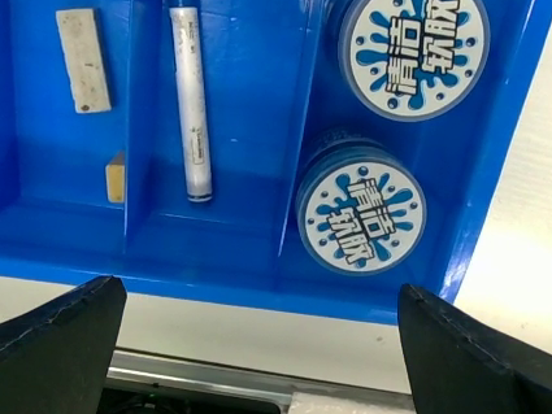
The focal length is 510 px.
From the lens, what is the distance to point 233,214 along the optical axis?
325mm

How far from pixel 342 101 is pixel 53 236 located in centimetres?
17.8

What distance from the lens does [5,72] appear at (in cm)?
28.4

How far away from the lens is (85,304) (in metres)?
0.12

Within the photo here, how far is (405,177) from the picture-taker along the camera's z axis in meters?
0.25

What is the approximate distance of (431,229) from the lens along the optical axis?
266mm

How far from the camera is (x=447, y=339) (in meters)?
0.10

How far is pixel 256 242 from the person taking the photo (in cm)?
30.7

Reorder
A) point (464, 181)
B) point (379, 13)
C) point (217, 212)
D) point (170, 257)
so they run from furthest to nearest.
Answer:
point (217, 212)
point (170, 257)
point (464, 181)
point (379, 13)

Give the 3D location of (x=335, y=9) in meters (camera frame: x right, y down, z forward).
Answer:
(0.032, -0.104, 0.276)

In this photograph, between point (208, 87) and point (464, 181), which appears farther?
point (208, 87)

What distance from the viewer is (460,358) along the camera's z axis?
96 mm

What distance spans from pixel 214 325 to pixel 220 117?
0.492 feet

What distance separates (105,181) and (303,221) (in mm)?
136

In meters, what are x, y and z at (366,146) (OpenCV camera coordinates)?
(0.046, -0.030, 0.259)

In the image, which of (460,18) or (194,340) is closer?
(460,18)

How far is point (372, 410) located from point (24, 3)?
357 mm
